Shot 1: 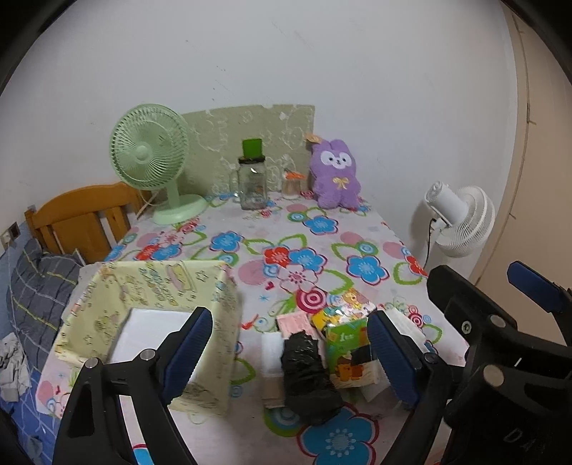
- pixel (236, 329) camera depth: 25.9 cm
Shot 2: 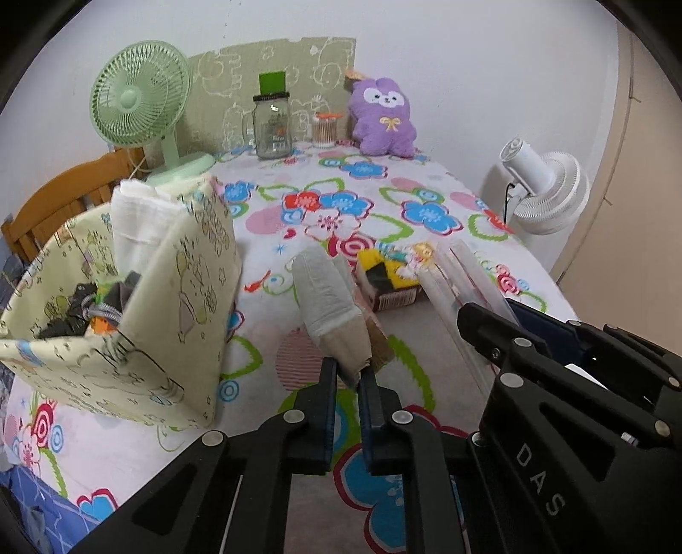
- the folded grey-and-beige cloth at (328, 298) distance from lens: 13.7 cm
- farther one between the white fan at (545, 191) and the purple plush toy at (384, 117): the white fan
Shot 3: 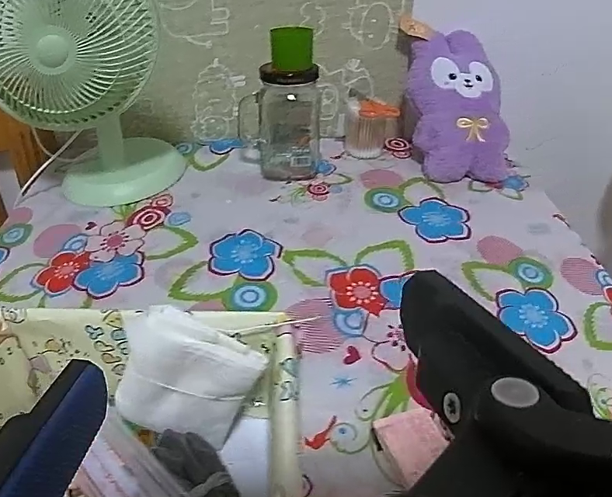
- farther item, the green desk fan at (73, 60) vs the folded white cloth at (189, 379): the green desk fan
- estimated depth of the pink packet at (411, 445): 29.6 cm
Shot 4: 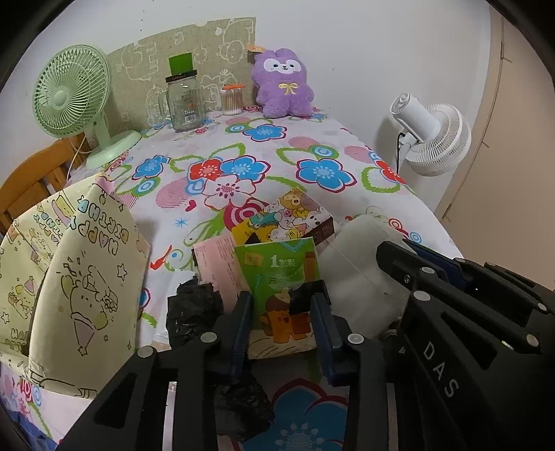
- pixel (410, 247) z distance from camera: 11.8 cm
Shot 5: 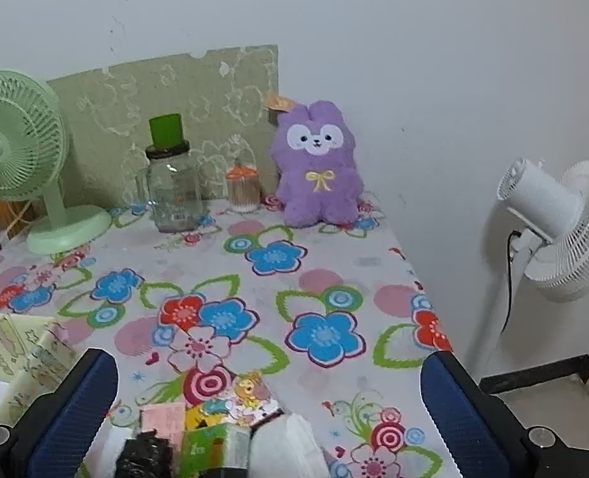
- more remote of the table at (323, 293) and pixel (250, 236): pixel (250, 236)
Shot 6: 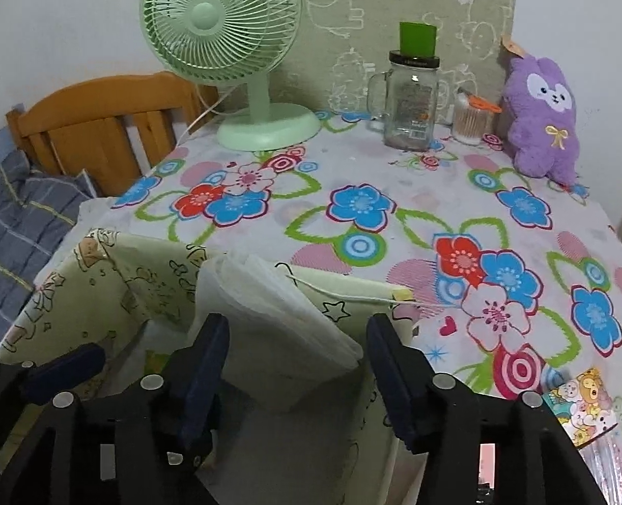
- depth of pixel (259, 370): 14.3 cm
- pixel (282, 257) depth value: 28.6 cm
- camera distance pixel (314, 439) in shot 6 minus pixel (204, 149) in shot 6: -29.5 cm
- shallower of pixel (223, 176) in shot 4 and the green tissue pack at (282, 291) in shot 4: the green tissue pack at (282, 291) in shot 4
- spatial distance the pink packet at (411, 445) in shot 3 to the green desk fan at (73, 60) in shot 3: 45.1 cm
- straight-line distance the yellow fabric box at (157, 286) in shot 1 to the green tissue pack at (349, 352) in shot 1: 24.9 cm
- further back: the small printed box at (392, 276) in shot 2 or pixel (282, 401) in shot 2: the small printed box at (392, 276) in shot 2
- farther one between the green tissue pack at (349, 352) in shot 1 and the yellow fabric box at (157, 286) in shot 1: the yellow fabric box
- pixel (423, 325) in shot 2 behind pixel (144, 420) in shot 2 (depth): 7.8 cm
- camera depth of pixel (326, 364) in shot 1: 23.4 cm
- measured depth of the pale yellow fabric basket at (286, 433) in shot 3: 20.9 cm
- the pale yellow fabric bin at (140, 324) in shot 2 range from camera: 7.7 cm
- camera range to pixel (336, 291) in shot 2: 13.9 cm
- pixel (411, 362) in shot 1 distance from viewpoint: 6.6 cm
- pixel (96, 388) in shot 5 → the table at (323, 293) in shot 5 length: 37.7 cm
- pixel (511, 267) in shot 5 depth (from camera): 67.5 cm
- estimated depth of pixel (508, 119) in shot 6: 41.8 cm
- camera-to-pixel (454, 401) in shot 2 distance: 15.5 cm
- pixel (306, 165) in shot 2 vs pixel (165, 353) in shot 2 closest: pixel (165, 353) in shot 2
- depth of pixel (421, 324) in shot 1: 27.4 cm
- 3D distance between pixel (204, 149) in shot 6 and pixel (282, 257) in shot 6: 28.0 cm
